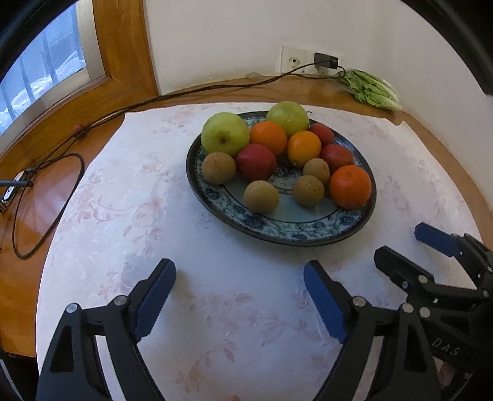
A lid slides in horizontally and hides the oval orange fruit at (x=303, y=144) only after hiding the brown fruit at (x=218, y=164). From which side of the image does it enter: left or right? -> left
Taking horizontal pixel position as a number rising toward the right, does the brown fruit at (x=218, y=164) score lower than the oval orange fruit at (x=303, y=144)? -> yes
